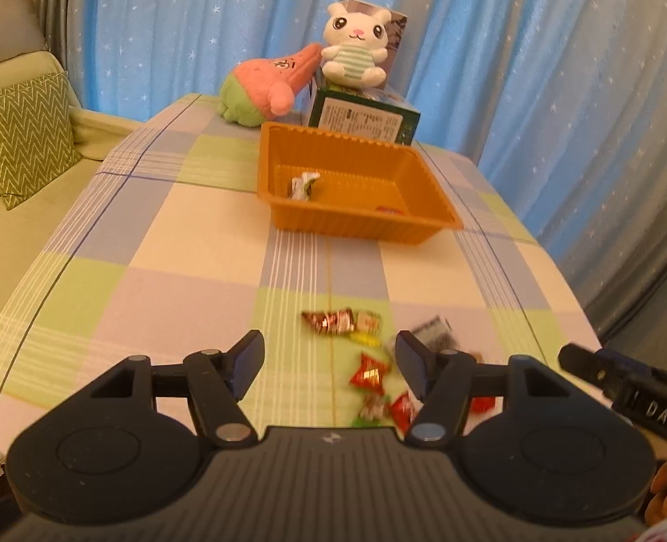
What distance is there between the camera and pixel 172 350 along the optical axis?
0.261 metres

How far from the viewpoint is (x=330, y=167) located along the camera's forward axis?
534mm

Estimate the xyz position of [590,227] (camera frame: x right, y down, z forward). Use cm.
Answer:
(93.9, -14.5, 94.4)

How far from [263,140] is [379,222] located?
200mm

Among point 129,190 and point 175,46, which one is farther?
point 175,46

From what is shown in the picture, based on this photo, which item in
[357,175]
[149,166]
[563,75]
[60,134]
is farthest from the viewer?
[60,134]

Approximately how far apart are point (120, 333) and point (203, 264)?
120 mm

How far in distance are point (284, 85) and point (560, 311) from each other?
0.641m

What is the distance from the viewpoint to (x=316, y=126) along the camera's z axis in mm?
567

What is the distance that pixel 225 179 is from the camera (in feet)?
1.512

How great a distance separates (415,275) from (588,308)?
1.123 metres

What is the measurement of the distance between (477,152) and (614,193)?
0.582 m

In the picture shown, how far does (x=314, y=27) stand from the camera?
2.446 feet

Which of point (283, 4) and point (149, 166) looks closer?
point (149, 166)

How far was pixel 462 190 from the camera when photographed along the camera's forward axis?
0.661 m

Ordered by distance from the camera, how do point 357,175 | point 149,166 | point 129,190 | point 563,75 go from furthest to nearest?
point 563,75 > point 357,175 > point 149,166 > point 129,190

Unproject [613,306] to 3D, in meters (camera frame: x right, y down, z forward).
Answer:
(1.186, 0.167, 1.038)

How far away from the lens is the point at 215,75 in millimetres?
857

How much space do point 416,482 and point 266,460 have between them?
0.088 feet

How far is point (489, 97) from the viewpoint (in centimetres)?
73.2

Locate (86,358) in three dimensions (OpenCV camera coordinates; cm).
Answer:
(-21.3, 7.8, 22.3)

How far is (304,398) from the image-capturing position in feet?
0.878

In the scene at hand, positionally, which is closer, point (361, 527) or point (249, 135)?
point (361, 527)
